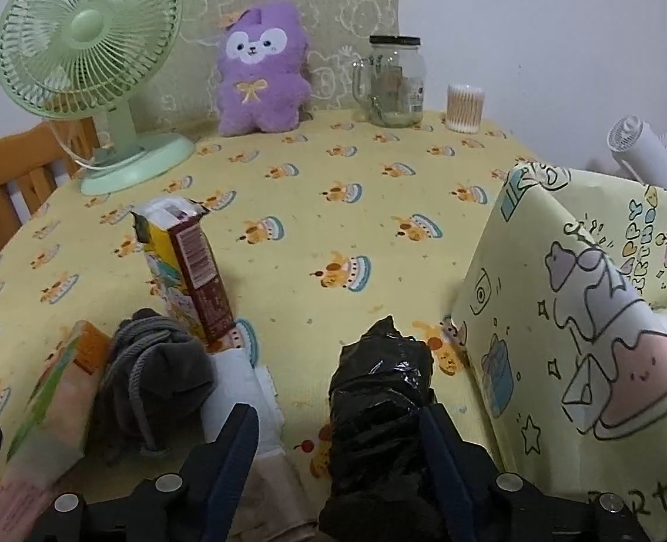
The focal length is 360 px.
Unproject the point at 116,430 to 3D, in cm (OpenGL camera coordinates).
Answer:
(-9.3, -6.4, -12.3)

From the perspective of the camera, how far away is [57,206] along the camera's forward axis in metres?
0.379

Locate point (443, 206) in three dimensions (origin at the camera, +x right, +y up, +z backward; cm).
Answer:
(9.3, 5.7, -29.7)

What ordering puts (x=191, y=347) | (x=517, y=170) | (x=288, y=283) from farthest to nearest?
(x=288, y=283) > (x=191, y=347) > (x=517, y=170)

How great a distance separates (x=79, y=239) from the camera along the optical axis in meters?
0.297

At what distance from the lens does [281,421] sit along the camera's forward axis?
0.144m

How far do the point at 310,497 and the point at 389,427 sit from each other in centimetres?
4.6

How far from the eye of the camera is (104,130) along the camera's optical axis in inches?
21.91

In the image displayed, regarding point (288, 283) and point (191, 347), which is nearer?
point (191, 347)

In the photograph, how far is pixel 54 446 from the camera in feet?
0.308

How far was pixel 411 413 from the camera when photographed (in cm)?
11.5

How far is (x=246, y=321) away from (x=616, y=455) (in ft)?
0.600

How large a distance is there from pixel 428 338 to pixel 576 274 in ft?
0.364

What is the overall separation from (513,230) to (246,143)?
1.376 ft

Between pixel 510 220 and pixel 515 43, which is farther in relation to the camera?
pixel 515 43

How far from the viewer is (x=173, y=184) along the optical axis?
14.55 inches

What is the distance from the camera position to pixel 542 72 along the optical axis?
1.719 ft

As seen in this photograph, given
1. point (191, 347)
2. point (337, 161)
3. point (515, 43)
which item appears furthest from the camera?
point (515, 43)

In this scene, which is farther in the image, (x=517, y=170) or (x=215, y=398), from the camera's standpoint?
(x=215, y=398)

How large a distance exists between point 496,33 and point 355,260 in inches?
21.84

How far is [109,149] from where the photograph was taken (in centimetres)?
43.0

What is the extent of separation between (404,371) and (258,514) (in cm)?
7.5

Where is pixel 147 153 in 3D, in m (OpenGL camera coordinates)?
(-0.247, 0.166, -0.425)
